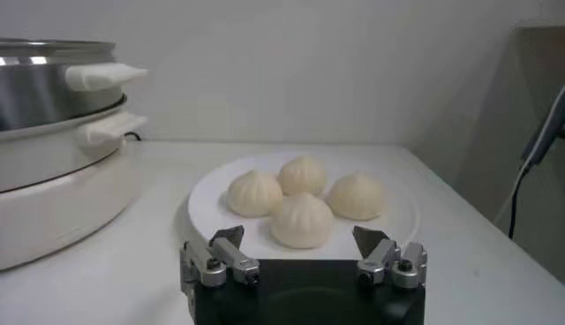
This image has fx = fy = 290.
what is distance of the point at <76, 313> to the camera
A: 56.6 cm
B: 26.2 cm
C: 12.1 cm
B
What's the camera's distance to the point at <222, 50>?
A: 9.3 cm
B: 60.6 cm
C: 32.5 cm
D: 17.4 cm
B
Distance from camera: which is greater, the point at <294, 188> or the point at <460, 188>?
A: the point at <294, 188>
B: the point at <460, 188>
B
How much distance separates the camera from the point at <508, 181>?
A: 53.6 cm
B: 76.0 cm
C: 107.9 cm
B
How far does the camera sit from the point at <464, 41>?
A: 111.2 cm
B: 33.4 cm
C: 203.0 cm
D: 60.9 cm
D
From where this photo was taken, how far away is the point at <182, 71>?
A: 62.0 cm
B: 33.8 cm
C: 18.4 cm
A
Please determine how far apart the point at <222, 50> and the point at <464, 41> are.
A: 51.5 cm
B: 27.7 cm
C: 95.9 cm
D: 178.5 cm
A
